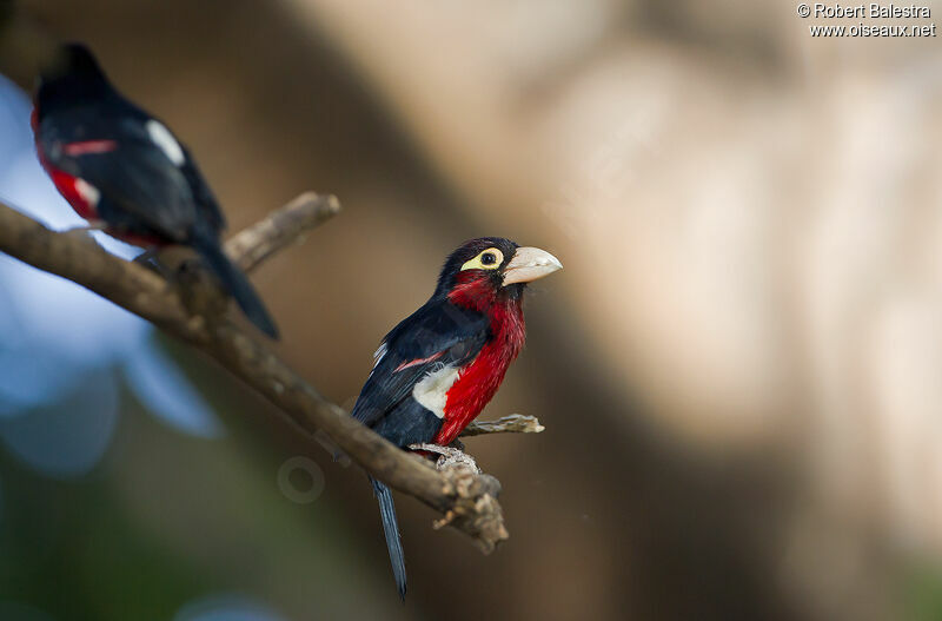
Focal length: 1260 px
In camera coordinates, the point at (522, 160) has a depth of 1.127 meters.
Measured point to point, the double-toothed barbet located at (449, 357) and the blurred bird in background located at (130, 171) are 0.299 meters apart.
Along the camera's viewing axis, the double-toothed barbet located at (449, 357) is 0.847 meters out.
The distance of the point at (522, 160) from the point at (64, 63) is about 0.529 meters.
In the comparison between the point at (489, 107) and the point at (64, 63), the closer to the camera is the point at (64, 63).
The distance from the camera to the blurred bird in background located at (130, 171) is 0.607 meters.
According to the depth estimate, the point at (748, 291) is 1.189 meters from the camera.
